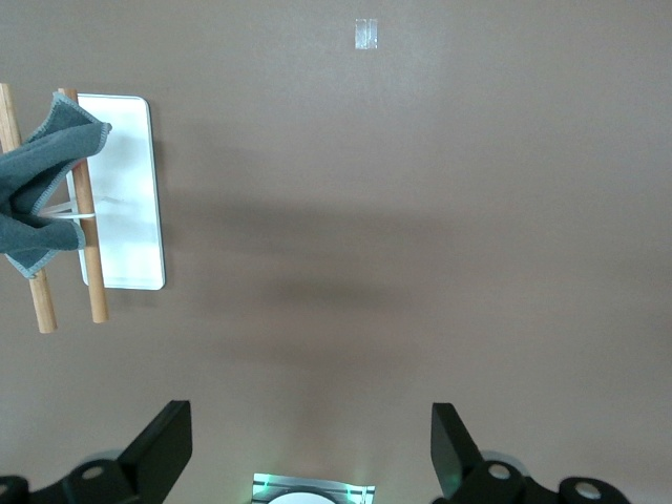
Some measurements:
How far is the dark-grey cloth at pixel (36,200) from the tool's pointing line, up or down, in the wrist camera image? up 4 inches
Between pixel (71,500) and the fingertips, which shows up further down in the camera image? pixel (71,500)
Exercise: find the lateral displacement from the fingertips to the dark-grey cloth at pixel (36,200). left 11 inches
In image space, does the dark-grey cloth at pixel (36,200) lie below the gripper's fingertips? nope
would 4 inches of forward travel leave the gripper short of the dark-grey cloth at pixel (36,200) yep
